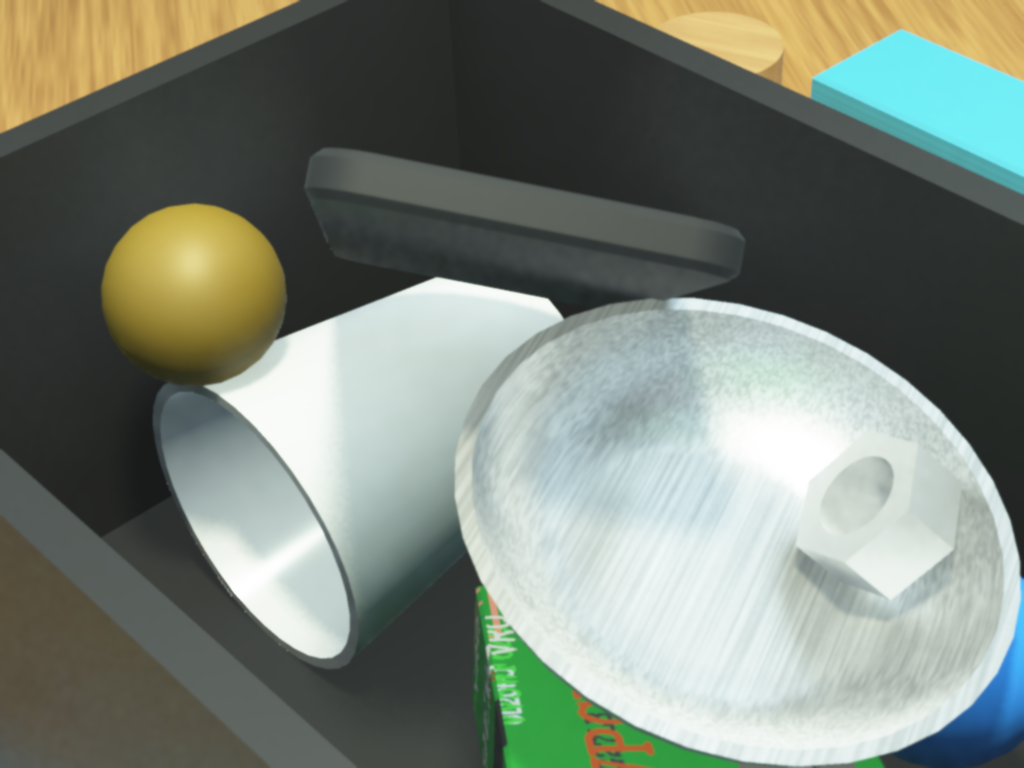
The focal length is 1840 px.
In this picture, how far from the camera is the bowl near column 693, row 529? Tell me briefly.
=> Measured from the camera, the bowl near column 693, row 529 is 13.7 in away.
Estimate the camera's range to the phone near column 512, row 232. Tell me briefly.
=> The distance between the lens and the phone near column 512, row 232 is 11.1 in.
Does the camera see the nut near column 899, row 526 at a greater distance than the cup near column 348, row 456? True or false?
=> False
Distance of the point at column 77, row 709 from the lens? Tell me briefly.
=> In camera coordinates, the point at column 77, row 709 has a depth of 13.3 in.
